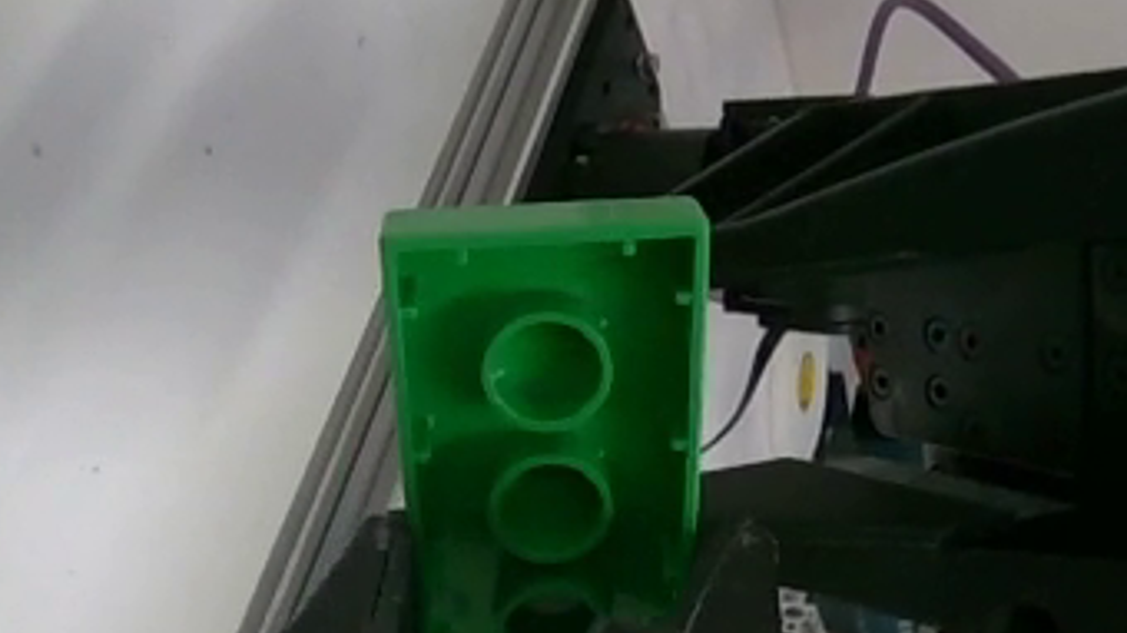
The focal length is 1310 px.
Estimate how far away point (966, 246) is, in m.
0.172
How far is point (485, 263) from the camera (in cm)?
12.5
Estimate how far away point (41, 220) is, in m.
0.295
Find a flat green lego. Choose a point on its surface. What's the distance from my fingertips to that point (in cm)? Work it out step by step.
Where the fingertips would meet: at (451, 562), depth ~ 14.9 cm
Flat green lego: at (551, 435), depth ~ 13.4 cm
Ahead = object depth - fingertip depth = 13.4 - 14.9 = -1.5 cm
Right of the fingertips ~ 1.1 cm
Down from the fingertips ~ -1.5 cm
Total distance = sqrt(ahead**2 + right**2 + down**2) = sqrt((-1.5)**2 + 1.1**2 + (-1.5)**2) = 2.4 cm
